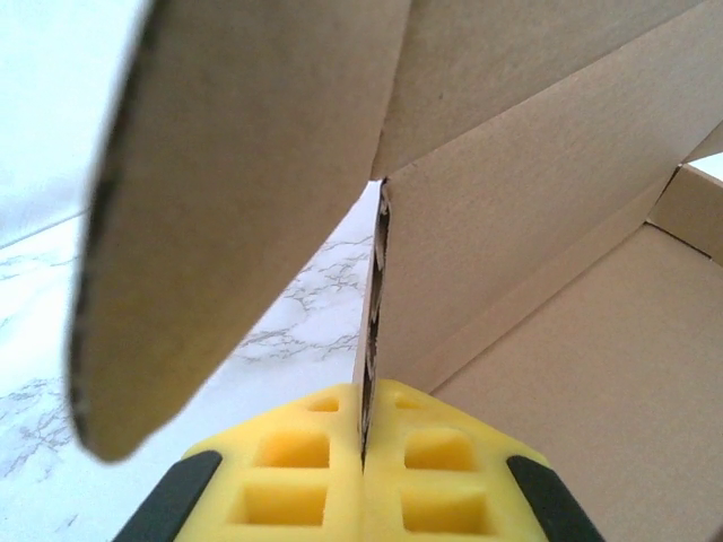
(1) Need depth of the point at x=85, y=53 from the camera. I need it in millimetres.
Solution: 369 millimetres
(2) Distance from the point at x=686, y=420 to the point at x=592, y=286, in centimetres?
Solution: 9.3 centimetres
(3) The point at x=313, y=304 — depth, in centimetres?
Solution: 32.4 centimetres
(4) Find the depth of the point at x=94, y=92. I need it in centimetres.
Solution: 39.1 centimetres
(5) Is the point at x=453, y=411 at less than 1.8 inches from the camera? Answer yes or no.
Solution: No
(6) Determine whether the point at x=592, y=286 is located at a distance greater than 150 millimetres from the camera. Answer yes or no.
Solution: Yes
